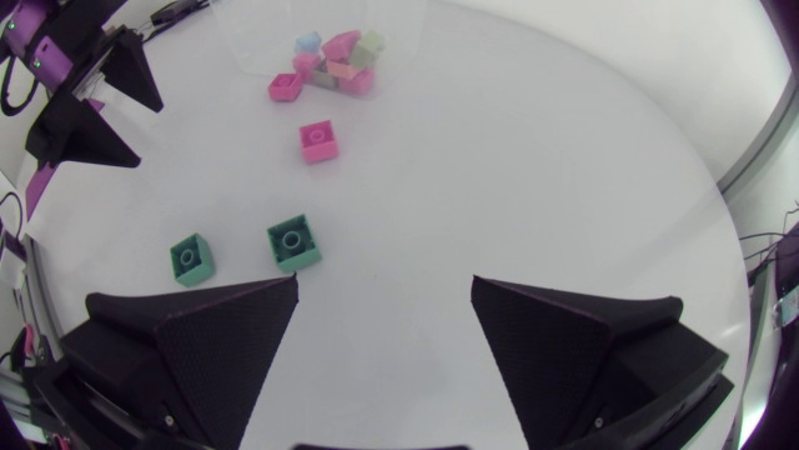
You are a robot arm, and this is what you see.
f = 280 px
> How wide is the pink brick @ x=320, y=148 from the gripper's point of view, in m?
0.029 m
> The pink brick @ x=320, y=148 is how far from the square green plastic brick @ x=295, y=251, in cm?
9.6 cm
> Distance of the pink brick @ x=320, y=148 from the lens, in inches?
9.5 in
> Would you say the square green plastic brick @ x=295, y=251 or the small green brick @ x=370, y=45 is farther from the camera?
the small green brick
